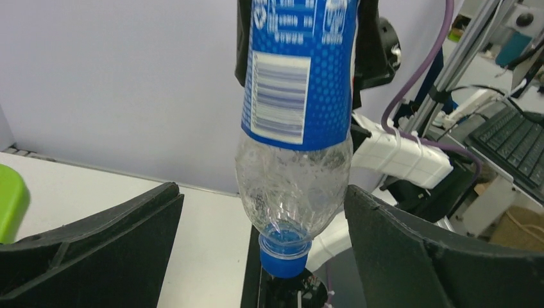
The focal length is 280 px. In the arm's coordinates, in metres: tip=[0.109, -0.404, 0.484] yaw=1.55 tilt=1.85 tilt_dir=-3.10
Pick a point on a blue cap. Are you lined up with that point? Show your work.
Blue cap: pixel (284, 256)
Going straight down, the gripper lands: below the image
Gap right in the image ≈ 0.019 m
Gap up in the image ≈ -0.018 m (measured parallel to the ground, though from here the point appears above the landing spot)
Image right, in the arm's axes = (cos(yaw), sin(yaw)) = (cos(1.55), sin(1.55)) = (0.021, 1.000)
Image up, in the arm's axes = (-sin(yaw), cos(yaw)) = (-1.000, 0.021)
Move = gap right × image right + gap up × image up = 0.019 × (0.021, 1.000) + (-0.018) × (-1.000, 0.021) = (0.018, 0.019) m
Goal = tip + move = (0.109, -0.404) + (0.018, 0.019) = (0.127, -0.385) m
Distance to move = √(0.018² + 0.019²) = 0.026 m
Lined up (within 0.02 m)? 0.026 ≥ 0.02, so no
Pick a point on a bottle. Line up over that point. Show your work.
Bottle: pixel (295, 160)
Going straight down, the gripper lands: below the image
Gap right in the image ≈ 0.009 m
Gap up in the image ≈ -0.016 m (measured parallel to the ground, though from here the point appears above the landing spot)
Image right, in the arm's axes = (cos(yaw), sin(yaw)) = (cos(1.55), sin(1.55)) = (0.021, 1.000)
Image up, in the arm's axes = (-sin(yaw), cos(yaw)) = (-1.000, 0.021)
Move = gap right × image right + gap up × image up = 0.009 × (0.021, 1.000) + (-0.016) × (-1.000, 0.021) = (0.016, 0.009) m
Goal = tip + move = (0.109, -0.404) + (0.016, 0.009) = (0.125, -0.395) m
Distance to move = √(0.016² + 0.009²) = 0.018 m
Lined up before the move (within 0.02 m)? 0.018 < 0.02, so yes
